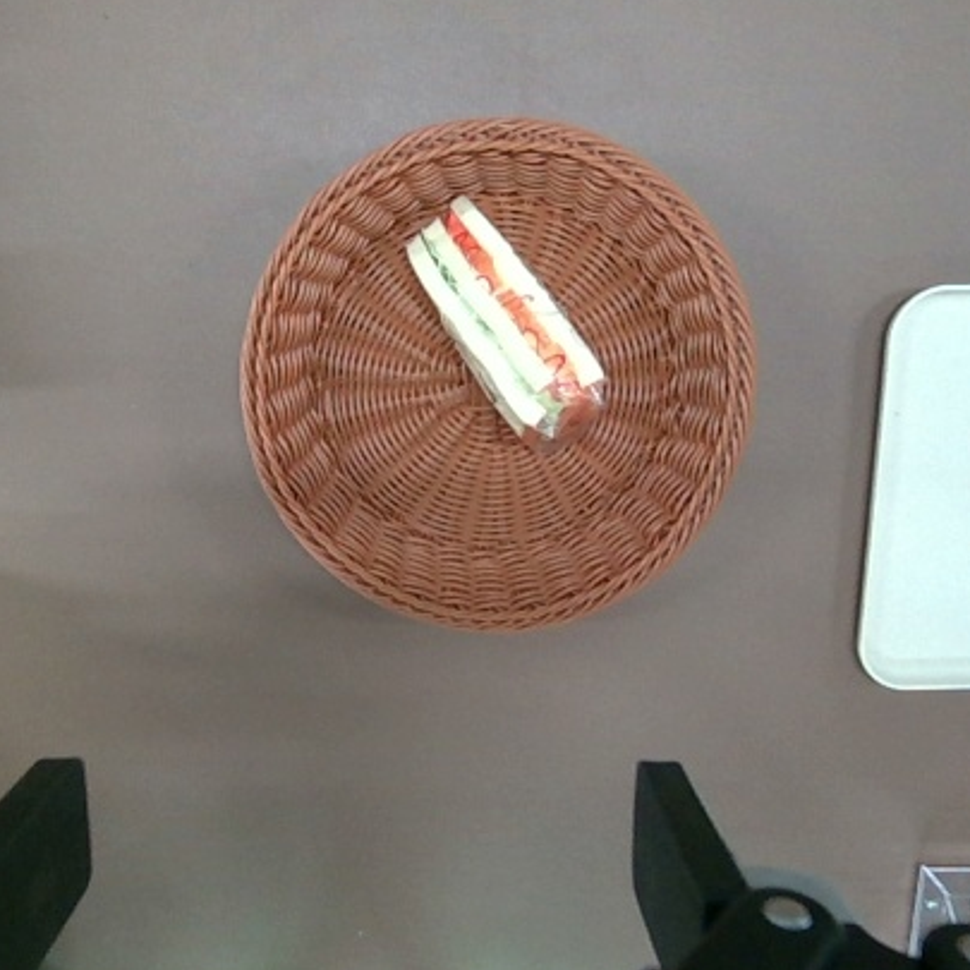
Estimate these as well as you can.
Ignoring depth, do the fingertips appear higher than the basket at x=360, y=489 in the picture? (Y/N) N
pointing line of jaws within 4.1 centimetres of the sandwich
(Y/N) N
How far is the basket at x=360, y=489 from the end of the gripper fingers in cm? 42.4
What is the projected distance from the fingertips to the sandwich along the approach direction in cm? 33.2
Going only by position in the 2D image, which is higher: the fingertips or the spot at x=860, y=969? the fingertips
